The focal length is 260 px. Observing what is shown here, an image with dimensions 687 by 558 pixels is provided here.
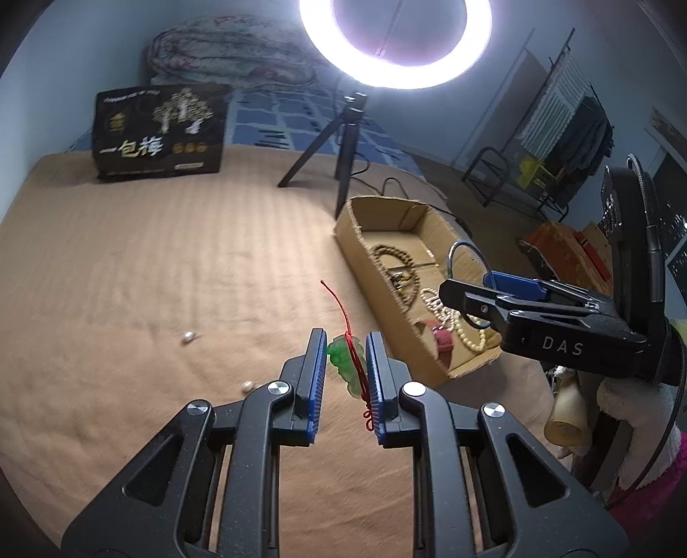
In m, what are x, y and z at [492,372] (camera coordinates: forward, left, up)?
(0.316, -0.213, -0.147)

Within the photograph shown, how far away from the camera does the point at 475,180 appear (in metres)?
1.967

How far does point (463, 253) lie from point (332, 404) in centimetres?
28.7

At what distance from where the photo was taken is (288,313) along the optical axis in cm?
27.6

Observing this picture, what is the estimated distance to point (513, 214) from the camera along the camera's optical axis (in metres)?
1.858

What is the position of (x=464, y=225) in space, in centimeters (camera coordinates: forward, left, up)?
(58.3, -28.8, 10.7)

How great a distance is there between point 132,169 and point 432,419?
0.476 m

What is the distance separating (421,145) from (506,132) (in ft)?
2.827

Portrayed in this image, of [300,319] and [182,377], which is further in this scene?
[300,319]

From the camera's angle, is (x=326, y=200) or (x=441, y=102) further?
(x=441, y=102)

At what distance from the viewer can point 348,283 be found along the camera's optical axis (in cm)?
33.3

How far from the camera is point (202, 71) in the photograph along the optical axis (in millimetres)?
677

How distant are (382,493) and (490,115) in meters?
2.354

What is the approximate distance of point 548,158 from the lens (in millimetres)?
1608

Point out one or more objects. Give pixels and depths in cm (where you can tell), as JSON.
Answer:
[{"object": "green jade pendant", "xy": [343, 360], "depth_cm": 11.7}, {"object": "bangle", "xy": [466, 257]}, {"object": "black package", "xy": [159, 132], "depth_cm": 29.0}, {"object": "tripod", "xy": [348, 141], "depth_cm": 36.2}, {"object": "box", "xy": [365, 253], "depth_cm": 29.4}, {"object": "tan cover", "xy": [171, 257], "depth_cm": 26.3}]

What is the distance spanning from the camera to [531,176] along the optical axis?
1.632m

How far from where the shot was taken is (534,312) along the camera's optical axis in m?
0.102

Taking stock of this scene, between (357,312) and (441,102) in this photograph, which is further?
(441,102)
